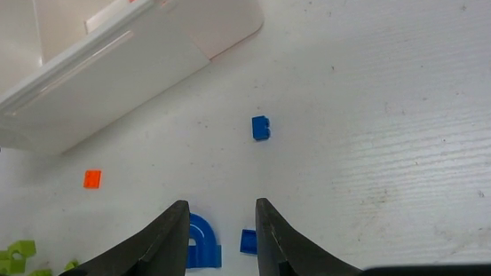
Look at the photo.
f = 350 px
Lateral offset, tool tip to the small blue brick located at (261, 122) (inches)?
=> right by 1.0 in
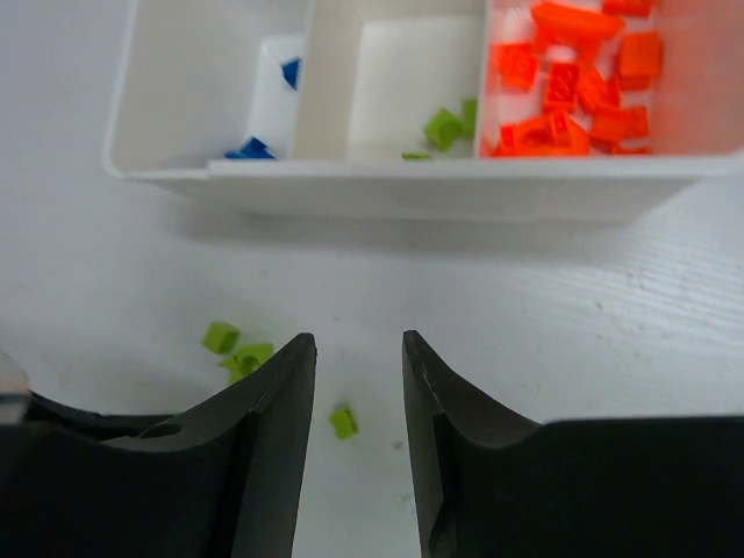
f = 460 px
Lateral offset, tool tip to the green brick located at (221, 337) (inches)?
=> left by 3.4 in
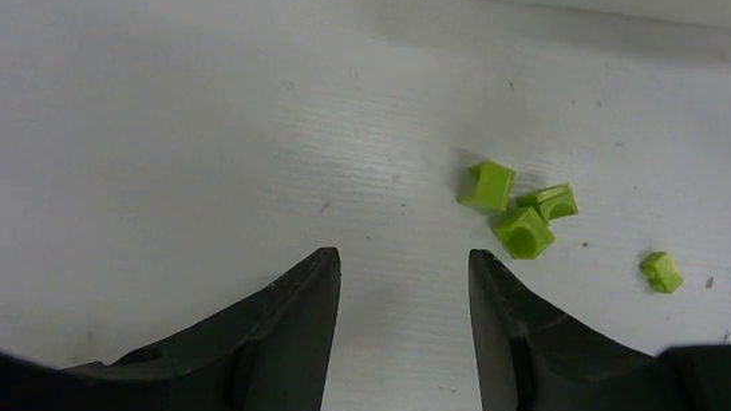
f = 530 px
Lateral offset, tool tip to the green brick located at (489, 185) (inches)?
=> right by 1.1 in
